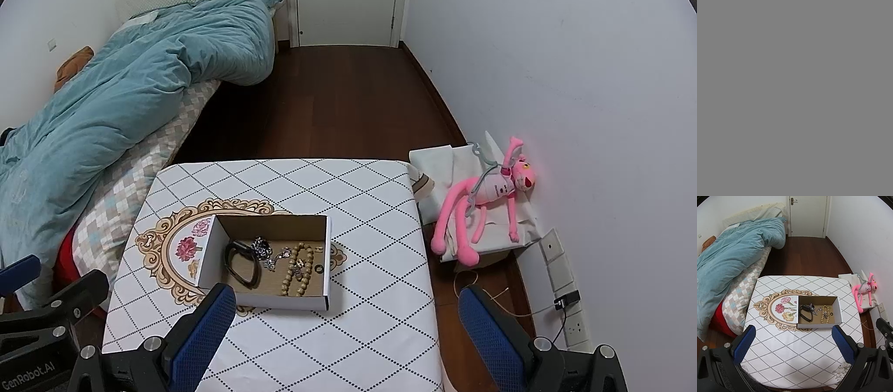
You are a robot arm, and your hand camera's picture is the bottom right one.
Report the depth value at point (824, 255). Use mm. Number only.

1479

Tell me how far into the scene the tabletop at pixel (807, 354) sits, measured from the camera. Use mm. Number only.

301

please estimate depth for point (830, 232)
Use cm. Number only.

165.1

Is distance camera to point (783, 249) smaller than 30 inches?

nope

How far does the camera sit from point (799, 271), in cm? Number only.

121.1

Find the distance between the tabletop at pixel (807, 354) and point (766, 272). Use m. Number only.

1.137

